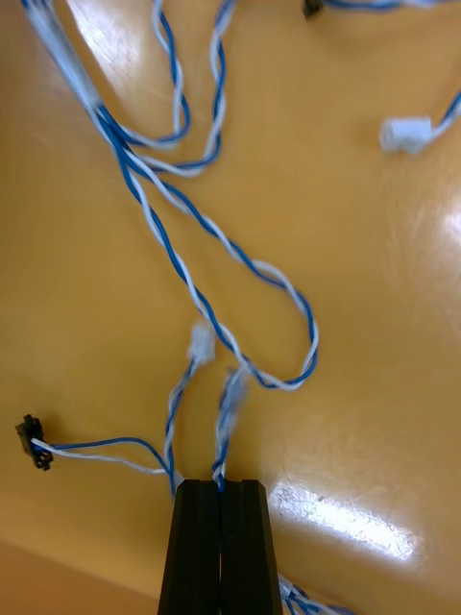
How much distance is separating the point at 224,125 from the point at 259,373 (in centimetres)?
5.7

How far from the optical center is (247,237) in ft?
0.278

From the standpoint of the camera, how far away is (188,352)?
0.094 m

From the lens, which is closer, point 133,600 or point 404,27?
point 404,27

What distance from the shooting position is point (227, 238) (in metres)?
0.085

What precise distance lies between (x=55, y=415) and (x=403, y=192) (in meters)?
0.103

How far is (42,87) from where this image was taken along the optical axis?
0.257ft

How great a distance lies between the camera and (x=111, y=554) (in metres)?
0.118

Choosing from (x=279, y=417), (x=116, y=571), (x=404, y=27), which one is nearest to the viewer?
(x=404, y=27)

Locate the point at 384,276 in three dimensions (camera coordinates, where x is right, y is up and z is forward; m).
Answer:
(0.037, 0.007, 0.085)

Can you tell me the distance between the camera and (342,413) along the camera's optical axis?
0.317 ft

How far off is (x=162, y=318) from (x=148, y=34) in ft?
0.195

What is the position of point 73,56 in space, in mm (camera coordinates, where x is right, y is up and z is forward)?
(-28, 48, 72)

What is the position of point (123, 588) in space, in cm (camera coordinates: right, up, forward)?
(-3.2, -9.2, 12.2)

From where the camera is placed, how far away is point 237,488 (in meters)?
0.099

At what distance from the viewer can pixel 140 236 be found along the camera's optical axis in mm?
87

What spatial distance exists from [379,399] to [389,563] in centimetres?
5.6

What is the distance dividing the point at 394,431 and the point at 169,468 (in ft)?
0.201

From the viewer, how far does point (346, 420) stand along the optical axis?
9.7cm

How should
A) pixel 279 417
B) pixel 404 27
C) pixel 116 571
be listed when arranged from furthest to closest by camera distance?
1. pixel 116 571
2. pixel 279 417
3. pixel 404 27

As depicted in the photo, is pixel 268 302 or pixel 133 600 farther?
pixel 133 600
